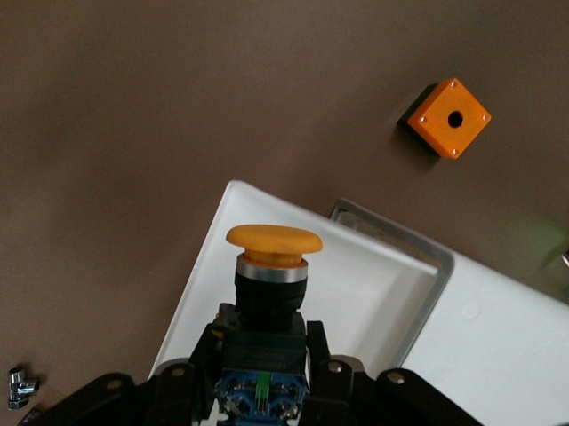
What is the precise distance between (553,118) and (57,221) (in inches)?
29.41

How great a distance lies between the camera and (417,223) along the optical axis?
0.538 m

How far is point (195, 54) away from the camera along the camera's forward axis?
44.2 centimetres

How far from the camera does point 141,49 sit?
433 millimetres

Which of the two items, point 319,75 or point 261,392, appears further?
point 319,75

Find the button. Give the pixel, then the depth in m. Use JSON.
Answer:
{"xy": [271, 262], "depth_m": 0.138}

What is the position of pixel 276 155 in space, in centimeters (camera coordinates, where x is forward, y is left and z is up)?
(48.6, 1.5, 8.3)

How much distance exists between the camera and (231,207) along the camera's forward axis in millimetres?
267

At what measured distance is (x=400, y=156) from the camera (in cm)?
50.8

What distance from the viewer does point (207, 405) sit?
12.6 centimetres

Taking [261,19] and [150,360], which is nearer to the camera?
[261,19]

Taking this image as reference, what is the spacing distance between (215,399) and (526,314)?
233mm

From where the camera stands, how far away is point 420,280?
27.2 centimetres

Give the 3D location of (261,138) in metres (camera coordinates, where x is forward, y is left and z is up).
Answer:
(0.478, 0.034, 0.105)

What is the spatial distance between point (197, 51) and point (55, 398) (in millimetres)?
562

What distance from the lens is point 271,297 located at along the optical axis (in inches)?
5.29

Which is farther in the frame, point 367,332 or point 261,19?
point 261,19

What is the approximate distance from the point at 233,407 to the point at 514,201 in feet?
1.910
